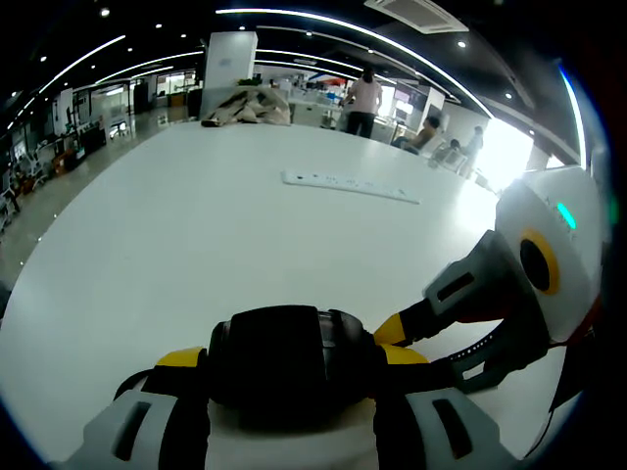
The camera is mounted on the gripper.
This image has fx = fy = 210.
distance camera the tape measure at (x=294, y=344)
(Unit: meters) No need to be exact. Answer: 0.07 meters or so.
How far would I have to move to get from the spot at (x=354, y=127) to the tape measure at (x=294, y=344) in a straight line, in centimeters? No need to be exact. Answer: About 307 centimeters, straight-line.
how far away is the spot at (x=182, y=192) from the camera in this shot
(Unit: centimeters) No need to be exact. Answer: Its depth is about 27 centimeters.
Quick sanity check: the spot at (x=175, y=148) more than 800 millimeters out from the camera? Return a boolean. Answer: False
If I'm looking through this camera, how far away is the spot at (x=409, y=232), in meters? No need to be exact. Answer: It's about 0.30 meters away.
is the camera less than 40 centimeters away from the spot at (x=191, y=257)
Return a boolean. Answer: True
